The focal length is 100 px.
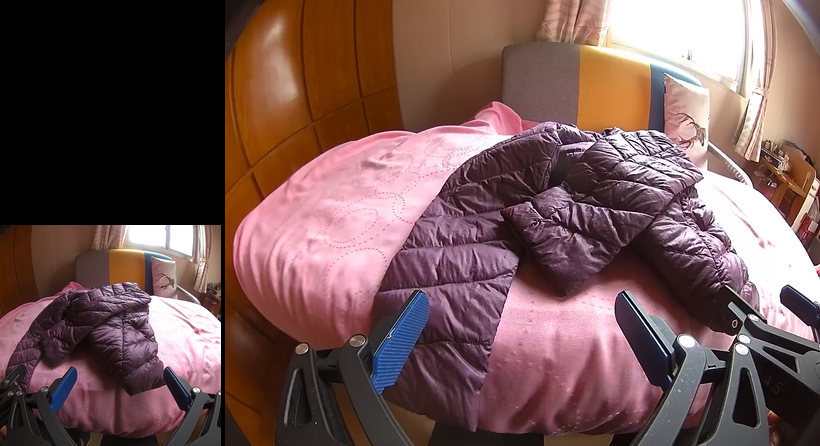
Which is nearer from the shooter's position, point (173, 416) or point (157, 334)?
point (173, 416)

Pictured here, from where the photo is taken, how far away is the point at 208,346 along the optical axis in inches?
9.47

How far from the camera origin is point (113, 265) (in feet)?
3.540

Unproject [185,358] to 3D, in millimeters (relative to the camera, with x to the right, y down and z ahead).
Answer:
(192, 57, 218)

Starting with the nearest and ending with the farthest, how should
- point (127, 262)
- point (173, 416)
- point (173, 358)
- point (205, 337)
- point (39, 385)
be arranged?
point (173, 416) → point (39, 385) → point (173, 358) → point (205, 337) → point (127, 262)

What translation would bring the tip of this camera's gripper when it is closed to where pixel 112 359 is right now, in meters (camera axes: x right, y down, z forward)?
(-0.007, 0.002, 0.064)

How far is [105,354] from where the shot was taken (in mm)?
204

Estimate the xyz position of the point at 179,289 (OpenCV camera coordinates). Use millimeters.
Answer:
(846, -587, 1023)

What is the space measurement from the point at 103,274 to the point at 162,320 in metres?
1.069

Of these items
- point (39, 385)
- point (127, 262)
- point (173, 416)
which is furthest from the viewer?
point (127, 262)

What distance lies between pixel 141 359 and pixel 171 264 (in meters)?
1.397

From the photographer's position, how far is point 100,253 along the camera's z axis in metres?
1.022

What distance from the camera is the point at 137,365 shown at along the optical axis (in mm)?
169

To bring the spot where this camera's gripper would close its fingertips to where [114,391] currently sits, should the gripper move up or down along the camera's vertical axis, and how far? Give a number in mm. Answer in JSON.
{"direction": "down", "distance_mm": 64}

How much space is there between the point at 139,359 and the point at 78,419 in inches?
6.53

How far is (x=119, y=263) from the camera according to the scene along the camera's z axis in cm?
106.5

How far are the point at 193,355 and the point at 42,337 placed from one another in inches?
17.02

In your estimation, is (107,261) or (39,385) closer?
(39,385)

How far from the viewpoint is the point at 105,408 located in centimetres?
16.1

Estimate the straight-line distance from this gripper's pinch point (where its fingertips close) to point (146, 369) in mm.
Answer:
64

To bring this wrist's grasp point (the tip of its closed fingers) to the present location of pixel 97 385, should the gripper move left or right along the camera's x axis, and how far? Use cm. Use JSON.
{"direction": "left", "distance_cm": 4.0}

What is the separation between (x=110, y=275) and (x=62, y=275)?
82.8 cm

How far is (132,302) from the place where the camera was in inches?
12.06

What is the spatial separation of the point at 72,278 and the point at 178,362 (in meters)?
1.714

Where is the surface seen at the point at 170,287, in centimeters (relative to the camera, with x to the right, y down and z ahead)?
(71.1, -59.8, 104.0)

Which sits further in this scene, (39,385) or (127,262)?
(127,262)

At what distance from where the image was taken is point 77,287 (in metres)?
1.059
